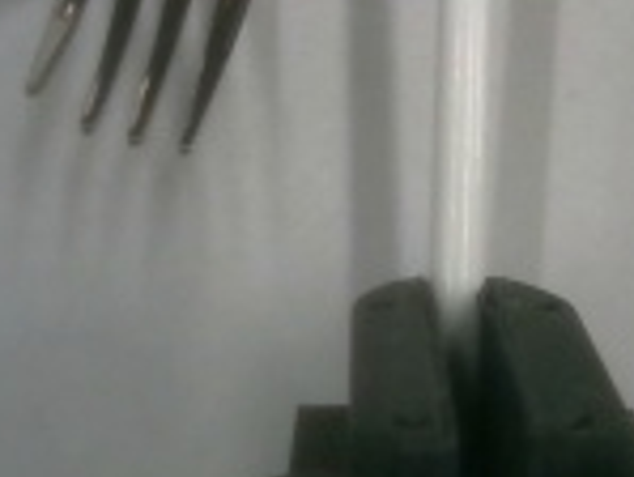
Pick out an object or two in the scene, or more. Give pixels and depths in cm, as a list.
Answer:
- single chopstick (465, 40): 12.4 cm

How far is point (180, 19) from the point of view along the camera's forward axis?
12.3 cm

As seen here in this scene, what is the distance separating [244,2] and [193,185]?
2.5cm

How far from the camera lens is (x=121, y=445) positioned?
0.121 m

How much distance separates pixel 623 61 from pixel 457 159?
2.7 cm

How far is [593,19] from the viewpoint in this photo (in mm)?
126

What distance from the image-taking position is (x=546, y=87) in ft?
0.410

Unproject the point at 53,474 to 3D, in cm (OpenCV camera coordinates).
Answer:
(-3.4, 3.1, 12.0)

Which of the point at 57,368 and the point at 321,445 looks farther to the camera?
the point at 57,368

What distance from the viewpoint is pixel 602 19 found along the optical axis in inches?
4.95

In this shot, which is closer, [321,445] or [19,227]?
[321,445]

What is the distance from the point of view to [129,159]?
12.2 centimetres

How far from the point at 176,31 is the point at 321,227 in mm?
31

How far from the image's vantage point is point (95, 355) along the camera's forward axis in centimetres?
12.1

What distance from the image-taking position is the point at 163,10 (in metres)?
0.123

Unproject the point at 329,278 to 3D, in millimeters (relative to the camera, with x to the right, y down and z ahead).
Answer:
(2, 5, 123)
